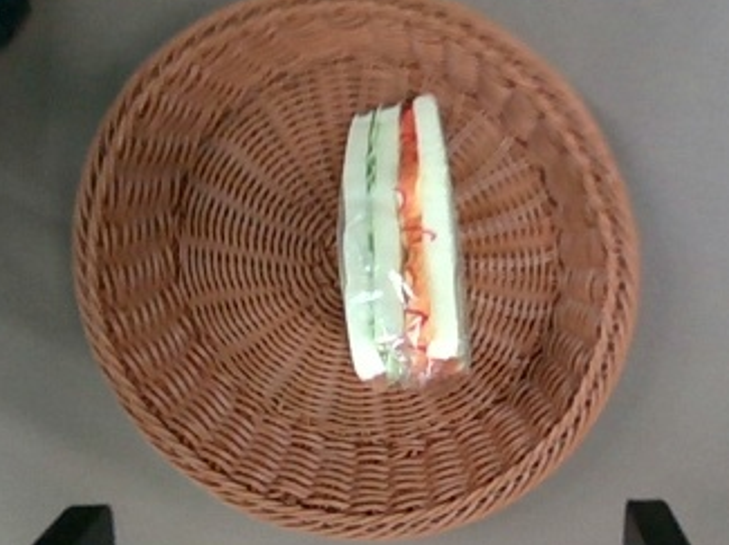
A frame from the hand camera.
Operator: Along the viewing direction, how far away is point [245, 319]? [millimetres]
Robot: Point [245, 319] has a depth from the camera of 518 millimeters.
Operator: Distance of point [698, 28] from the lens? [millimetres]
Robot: The z-distance from the camera to point [698, 28] is 430 millimeters.
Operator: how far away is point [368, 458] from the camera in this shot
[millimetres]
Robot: From where the picture was taken, point [368, 458] is about 508 millimeters away.
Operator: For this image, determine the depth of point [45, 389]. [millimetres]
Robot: The depth of point [45, 389] is 569 millimeters.
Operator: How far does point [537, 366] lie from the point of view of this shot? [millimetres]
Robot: The depth of point [537, 366] is 477 millimeters.
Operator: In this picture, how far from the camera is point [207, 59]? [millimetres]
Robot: In this image, the depth of point [207, 59] is roughly 442 millimeters.
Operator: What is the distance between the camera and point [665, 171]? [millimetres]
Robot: Seen from the camera, point [665, 171] lies at a depth of 452 millimeters.
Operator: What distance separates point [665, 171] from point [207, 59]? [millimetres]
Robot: The actual distance between point [665, 171] and point [207, 59] is close to 245 millimeters.
